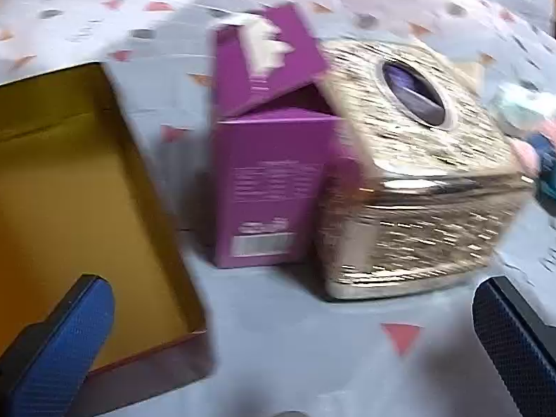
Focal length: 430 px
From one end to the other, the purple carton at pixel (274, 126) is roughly sixteen centimetres.
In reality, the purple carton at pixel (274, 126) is six centimetres wide.
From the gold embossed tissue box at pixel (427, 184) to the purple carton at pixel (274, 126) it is eight centimetres.
